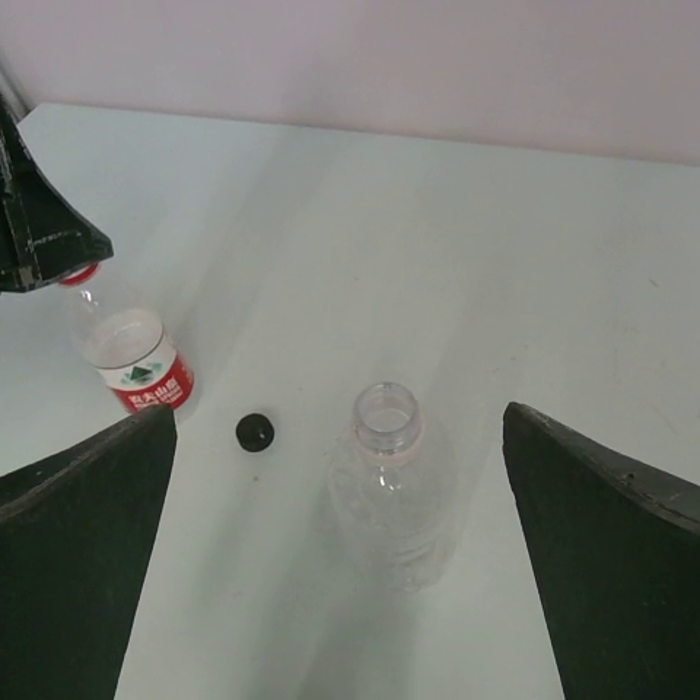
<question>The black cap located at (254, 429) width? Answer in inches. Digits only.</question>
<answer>1.2</answer>
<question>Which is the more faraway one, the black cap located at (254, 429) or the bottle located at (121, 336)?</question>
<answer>black cap</answer>
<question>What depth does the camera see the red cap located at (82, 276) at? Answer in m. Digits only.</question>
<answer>0.360</answer>
